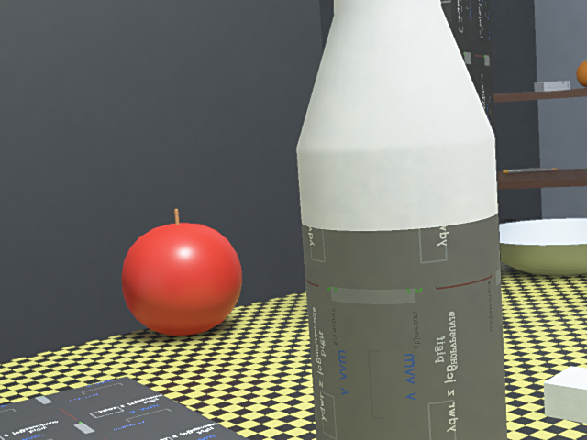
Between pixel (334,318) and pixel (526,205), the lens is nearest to pixel (334,318).
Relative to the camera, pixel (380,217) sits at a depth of 26.2 cm.
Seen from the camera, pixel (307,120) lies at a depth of 28.1 cm.
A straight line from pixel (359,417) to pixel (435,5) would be 12.2 cm long.
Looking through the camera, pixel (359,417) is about 27.3 cm away.
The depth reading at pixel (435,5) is 27.4 cm.
